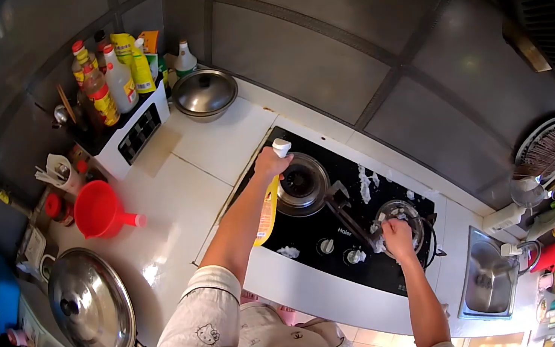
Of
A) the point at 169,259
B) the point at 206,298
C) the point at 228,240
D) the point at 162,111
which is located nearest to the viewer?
the point at 206,298

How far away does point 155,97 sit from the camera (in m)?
0.63

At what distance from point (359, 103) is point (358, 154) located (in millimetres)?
217

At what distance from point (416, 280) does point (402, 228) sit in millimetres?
119

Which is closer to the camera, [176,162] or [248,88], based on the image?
[176,162]

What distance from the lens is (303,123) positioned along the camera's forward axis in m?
0.85

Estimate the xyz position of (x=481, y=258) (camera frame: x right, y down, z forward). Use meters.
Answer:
(1.095, 0.500, 0.826)

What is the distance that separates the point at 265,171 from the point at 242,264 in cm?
19.5

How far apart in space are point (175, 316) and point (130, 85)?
22.51 inches

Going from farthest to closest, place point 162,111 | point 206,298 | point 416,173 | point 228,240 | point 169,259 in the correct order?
point 416,173
point 162,111
point 169,259
point 228,240
point 206,298

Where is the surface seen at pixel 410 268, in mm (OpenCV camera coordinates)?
(249, 187, 360)

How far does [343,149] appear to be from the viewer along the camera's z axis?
0.81 metres

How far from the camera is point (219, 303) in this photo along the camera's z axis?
22.9cm

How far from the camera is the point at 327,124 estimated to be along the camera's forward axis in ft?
2.79

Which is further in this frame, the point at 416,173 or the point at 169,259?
the point at 416,173

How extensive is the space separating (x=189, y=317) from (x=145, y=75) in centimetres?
60.9

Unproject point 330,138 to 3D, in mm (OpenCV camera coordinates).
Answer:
(193, -127, 827)

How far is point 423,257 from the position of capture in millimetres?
658

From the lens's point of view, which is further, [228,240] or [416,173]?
[416,173]

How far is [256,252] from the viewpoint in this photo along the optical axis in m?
0.63

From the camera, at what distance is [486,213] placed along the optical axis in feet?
2.56

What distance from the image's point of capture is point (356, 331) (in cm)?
115.0

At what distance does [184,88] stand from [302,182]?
50.9cm
